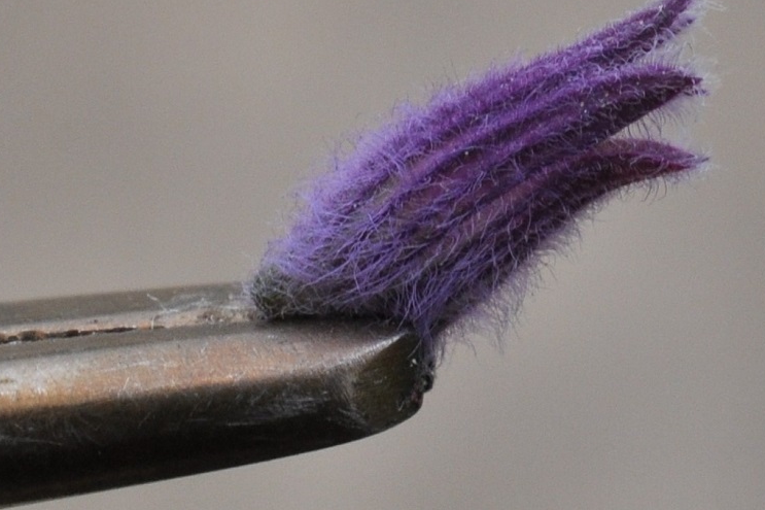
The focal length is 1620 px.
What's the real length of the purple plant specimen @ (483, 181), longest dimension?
0.4 inches
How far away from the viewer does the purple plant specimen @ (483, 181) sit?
1.2 inches
